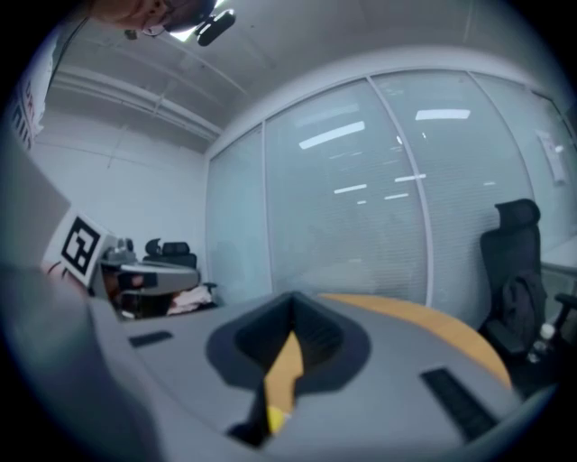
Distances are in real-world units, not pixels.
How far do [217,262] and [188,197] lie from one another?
3.364 ft

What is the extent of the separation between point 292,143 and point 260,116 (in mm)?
701

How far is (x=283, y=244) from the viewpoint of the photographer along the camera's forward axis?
40.04 inches

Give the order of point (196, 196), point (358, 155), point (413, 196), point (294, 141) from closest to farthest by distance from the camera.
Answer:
1. point (413, 196)
2. point (358, 155)
3. point (294, 141)
4. point (196, 196)

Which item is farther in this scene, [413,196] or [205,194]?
[205,194]

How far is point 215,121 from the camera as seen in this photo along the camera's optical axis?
1.874 m

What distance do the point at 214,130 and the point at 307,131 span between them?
1.567 meters

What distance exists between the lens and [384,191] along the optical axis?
675 millimetres

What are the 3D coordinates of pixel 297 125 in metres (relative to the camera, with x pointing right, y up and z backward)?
(0.059, 0.882, -1.013)

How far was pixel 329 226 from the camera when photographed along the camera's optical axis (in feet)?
2.759

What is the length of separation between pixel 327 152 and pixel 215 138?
6.237 ft

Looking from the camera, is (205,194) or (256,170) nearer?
(256,170)

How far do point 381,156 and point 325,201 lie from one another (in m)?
0.455

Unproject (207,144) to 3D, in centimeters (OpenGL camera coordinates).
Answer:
(-139.3, 140.7, -188.3)

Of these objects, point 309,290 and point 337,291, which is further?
point 309,290

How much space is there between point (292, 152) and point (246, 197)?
0.594 m

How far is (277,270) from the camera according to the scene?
103.8 centimetres

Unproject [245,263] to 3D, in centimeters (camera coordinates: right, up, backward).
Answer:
(-42.4, -33.3, -123.8)

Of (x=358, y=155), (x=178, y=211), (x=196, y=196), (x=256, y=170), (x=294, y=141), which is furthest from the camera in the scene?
(x=196, y=196)

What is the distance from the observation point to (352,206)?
0.771 meters

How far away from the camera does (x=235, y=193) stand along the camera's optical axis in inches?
53.70

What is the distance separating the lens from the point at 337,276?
79.4cm

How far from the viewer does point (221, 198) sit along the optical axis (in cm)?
151.0
